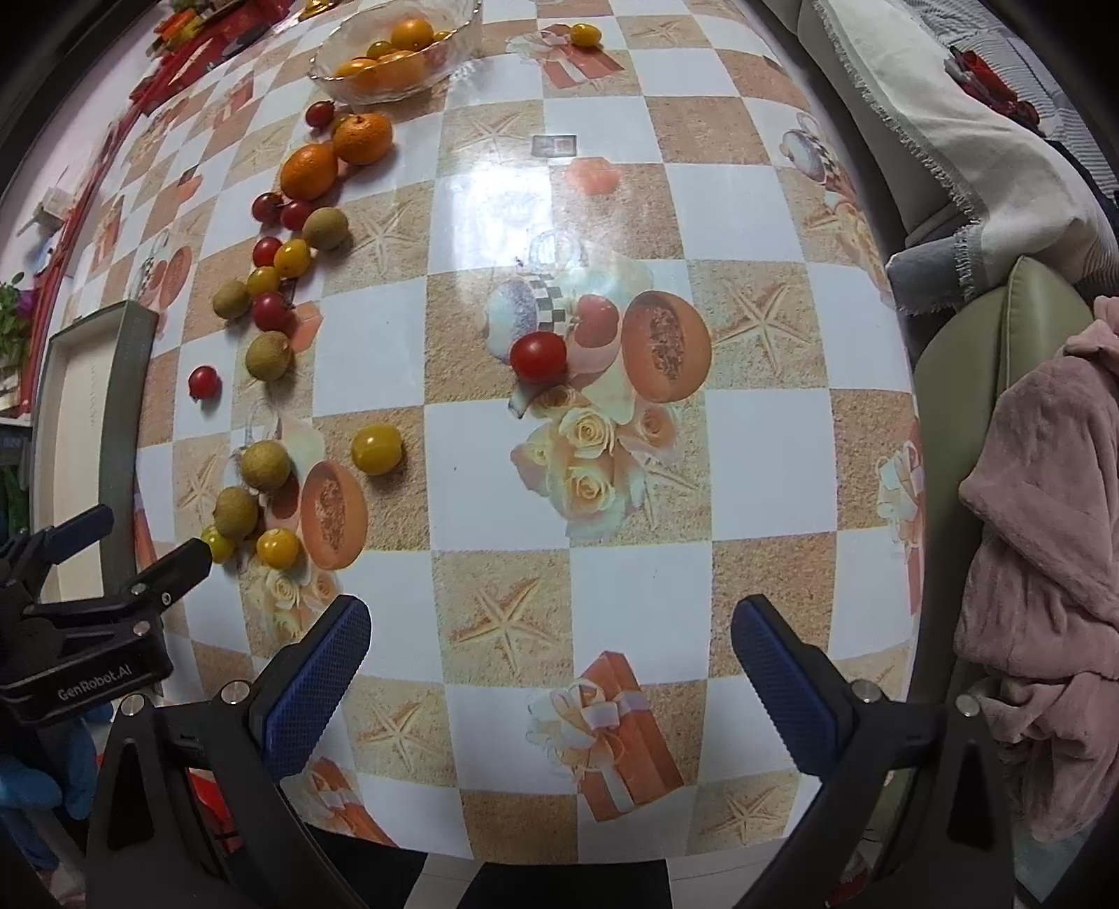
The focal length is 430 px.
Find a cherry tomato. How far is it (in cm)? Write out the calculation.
Location: (538, 358)
Opposite edges: (509, 357), (566, 357)
Apparent size = 566 - 509 = 57 px
Physical size: about 2.3 cm
Depth = focal length * physical size / apparent size = 430 * 2.3 / 57 = 17.4 cm
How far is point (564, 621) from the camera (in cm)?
18.3
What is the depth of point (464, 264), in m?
0.189
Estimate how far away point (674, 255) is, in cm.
18.1
